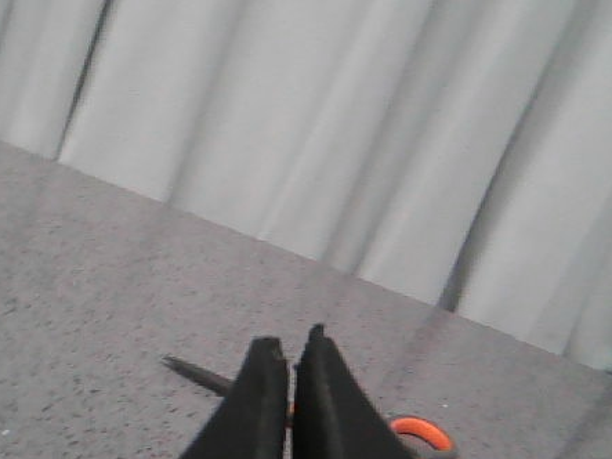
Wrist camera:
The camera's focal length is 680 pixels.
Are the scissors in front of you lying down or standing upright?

The scissors are lying down on the speckled surface.

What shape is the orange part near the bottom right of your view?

A curved loop

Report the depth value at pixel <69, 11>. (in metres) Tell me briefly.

Looks like 0.551 m.

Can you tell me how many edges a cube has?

A cube has twelve edges.

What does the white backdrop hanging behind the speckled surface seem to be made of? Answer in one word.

Fabric

